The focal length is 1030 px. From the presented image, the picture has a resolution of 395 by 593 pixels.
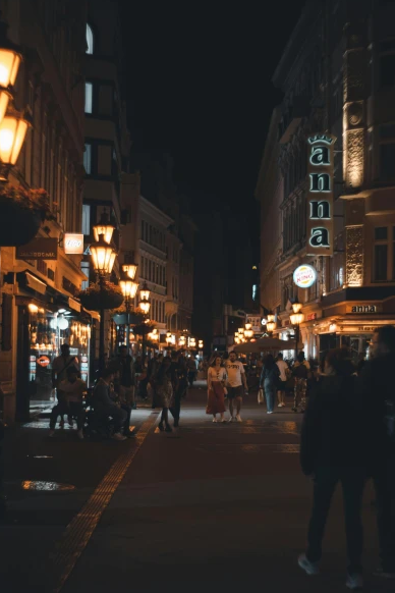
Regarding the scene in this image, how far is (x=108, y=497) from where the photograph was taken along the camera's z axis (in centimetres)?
1211

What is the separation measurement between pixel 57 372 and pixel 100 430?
3.46m

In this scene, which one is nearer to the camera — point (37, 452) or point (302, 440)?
point (302, 440)

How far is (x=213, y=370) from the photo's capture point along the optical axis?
2785 cm

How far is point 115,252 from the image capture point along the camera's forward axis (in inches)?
1001

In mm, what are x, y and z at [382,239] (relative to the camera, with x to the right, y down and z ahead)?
(7866, -2404, 43729)

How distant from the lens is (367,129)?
43896 millimetres

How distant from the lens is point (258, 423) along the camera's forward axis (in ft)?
90.8

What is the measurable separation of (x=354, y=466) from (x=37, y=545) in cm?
297

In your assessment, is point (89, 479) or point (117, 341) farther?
point (117, 341)

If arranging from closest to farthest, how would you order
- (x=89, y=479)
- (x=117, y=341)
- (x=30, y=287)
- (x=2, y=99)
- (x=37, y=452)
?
(x=2, y=99), (x=89, y=479), (x=37, y=452), (x=30, y=287), (x=117, y=341)

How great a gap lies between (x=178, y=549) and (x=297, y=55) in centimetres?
5710

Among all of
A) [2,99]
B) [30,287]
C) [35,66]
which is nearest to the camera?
[2,99]

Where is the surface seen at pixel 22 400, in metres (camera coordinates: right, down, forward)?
(-4.40, 2.63, 25.77)

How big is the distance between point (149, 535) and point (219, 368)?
1855 centimetres

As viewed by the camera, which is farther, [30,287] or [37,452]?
[30,287]

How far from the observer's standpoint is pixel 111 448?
62.4ft

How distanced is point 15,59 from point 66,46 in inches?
1107

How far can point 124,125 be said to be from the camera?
76234 mm

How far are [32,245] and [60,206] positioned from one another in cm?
1380

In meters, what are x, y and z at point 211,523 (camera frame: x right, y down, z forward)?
(0.14, 2.28, 10.30)

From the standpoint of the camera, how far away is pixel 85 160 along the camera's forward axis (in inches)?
2309

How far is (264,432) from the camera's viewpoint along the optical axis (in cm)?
2392
